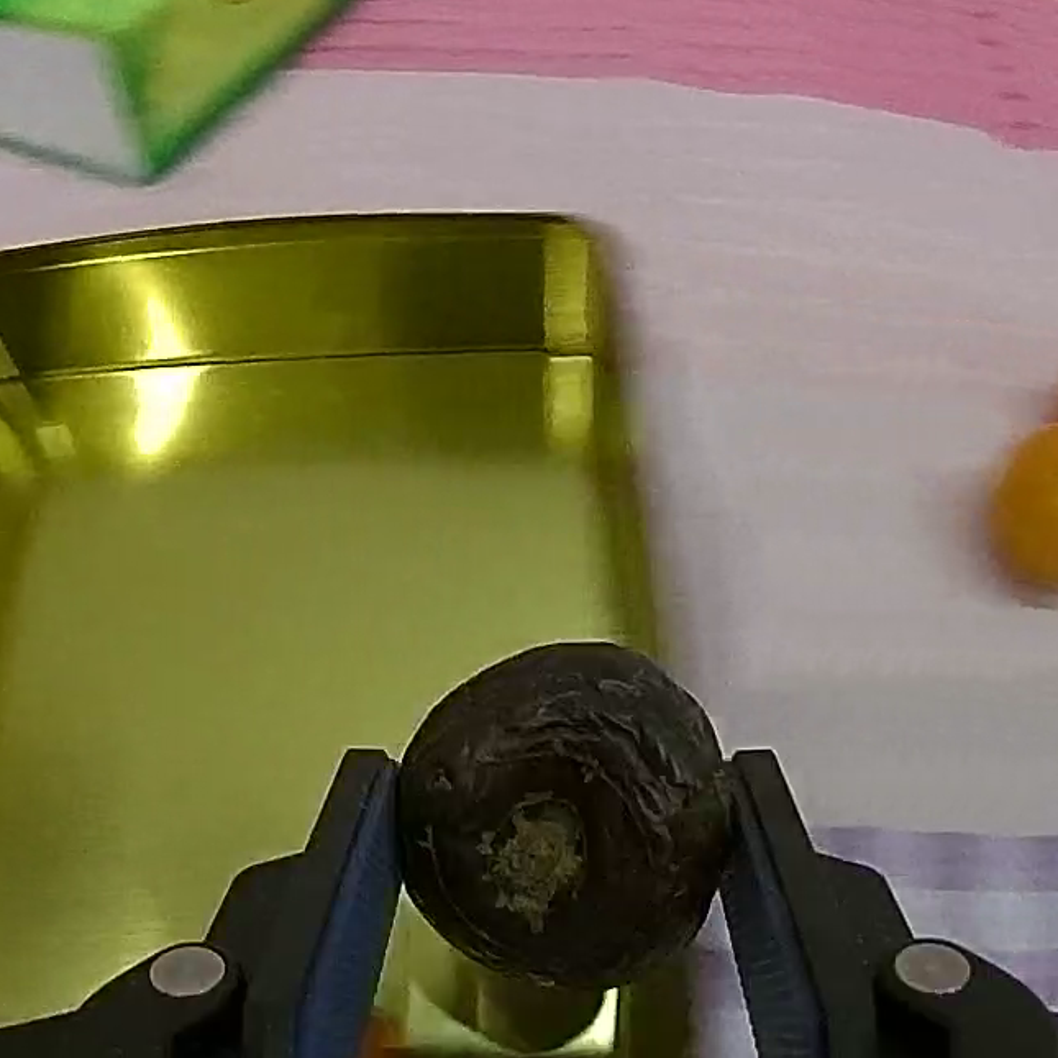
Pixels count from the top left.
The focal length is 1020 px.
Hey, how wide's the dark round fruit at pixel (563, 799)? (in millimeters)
35 millimeters

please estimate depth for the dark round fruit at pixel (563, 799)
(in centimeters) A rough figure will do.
10 centimeters

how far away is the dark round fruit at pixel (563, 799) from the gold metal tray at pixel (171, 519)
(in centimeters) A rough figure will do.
16 centimeters

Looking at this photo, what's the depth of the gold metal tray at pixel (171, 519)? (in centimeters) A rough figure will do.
22 centimeters

